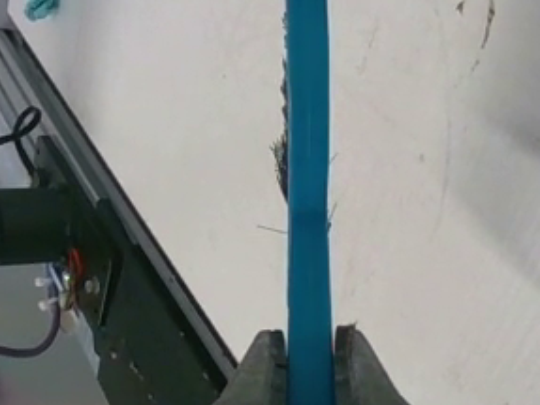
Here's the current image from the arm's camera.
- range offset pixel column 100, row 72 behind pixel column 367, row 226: 267 mm
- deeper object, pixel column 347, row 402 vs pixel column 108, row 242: pixel column 108, row 242
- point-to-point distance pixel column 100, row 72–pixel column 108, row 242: 128 mm
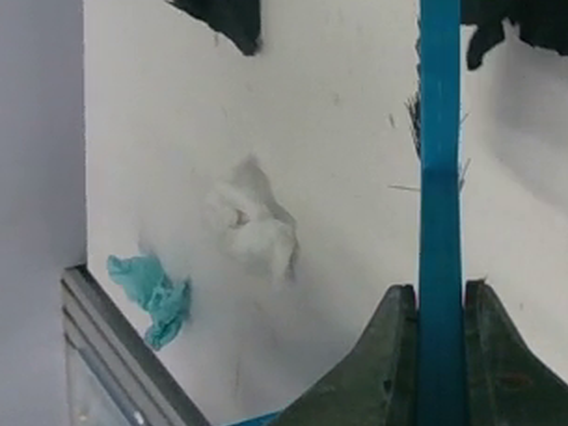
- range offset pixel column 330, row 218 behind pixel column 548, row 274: 102 mm
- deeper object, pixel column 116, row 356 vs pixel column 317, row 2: pixel column 116, row 356
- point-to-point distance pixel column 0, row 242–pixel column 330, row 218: 374 mm
